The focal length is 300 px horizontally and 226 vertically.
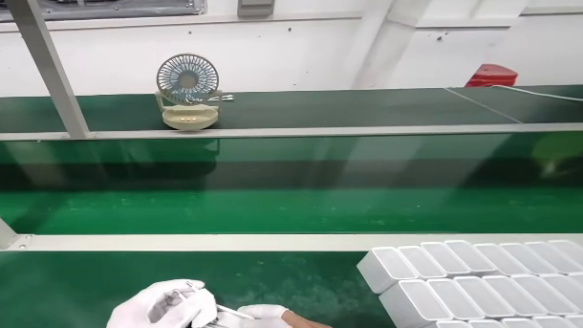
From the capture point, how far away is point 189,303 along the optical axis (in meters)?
0.262

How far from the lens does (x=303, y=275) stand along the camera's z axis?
417mm

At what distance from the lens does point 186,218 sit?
48.0 centimetres

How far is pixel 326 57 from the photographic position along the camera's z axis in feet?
7.669

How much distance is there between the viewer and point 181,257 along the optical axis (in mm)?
400

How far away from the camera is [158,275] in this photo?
0.364 m

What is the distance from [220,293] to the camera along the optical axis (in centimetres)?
35.7

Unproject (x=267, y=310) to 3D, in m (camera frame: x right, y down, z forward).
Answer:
(-0.019, 0.191, 0.281)

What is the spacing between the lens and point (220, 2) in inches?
73.76

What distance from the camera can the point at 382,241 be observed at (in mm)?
447
